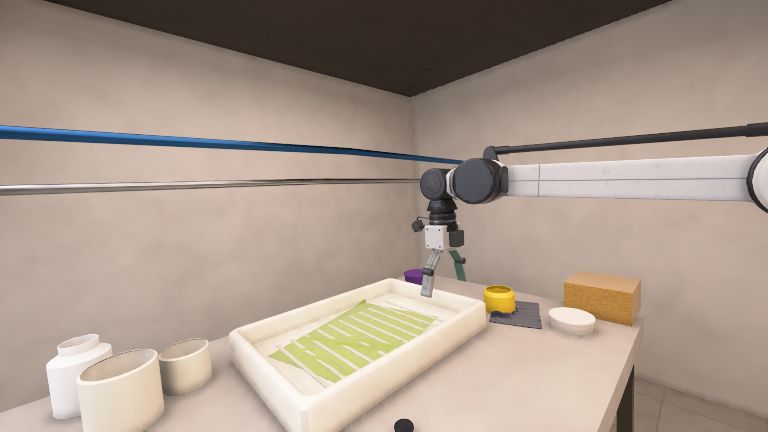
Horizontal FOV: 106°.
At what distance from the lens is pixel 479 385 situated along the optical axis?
1.016m

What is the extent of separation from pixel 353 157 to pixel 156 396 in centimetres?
237.8

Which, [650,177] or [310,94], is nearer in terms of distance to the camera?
[650,177]

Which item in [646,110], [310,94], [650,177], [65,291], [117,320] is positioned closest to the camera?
[650,177]

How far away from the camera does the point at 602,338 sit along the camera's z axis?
4.177 feet

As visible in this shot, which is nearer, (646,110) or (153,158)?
(153,158)

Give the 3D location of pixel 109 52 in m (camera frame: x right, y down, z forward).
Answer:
(-1.622, -0.966, 1.740)

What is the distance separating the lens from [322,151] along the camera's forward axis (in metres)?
1.751

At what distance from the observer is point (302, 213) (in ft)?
8.535

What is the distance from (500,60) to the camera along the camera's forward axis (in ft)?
8.647

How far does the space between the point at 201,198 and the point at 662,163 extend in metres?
2.360

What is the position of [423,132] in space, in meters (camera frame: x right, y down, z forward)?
(0.461, -0.975, 3.440)

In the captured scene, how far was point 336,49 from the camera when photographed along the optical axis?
2.269m

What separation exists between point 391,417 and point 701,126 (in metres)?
2.479

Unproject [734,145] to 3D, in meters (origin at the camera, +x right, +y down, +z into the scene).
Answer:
(2.090, -0.420, 1.756)

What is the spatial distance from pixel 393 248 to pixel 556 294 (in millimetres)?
1644

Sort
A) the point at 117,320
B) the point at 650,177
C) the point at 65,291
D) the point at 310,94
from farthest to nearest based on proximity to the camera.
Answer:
the point at 310,94
the point at 117,320
the point at 65,291
the point at 650,177

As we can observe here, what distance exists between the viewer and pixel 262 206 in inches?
93.05

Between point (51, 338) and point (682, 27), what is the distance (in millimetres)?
4152

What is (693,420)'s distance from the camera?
5.859 ft

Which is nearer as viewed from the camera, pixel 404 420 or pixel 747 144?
pixel 404 420

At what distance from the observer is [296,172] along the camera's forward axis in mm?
2556

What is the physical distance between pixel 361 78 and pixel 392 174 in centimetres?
104.0
